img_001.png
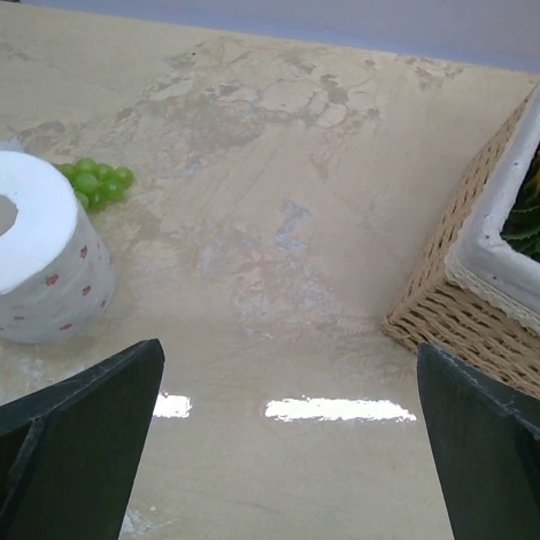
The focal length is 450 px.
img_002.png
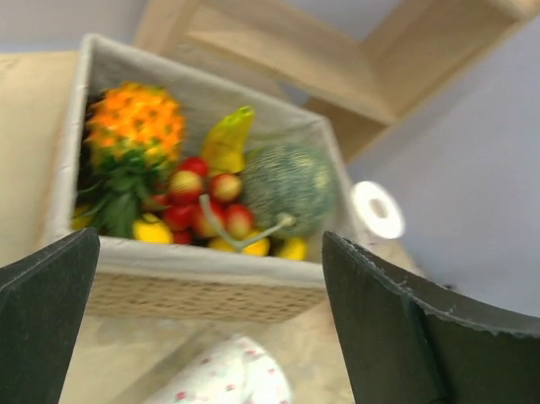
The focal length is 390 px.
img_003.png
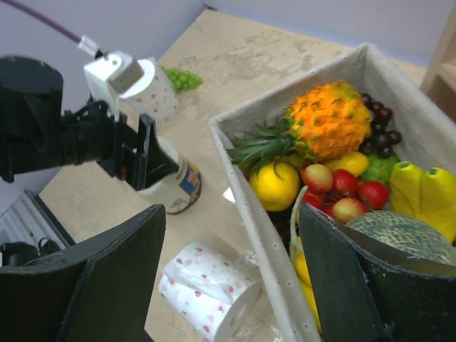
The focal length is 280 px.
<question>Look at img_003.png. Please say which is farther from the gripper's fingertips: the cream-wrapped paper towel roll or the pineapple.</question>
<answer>cream-wrapped paper towel roll</answer>
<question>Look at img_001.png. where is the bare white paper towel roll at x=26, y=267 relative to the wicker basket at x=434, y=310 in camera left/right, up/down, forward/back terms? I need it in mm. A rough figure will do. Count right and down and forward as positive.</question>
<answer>(-271, -32, -72)</answer>
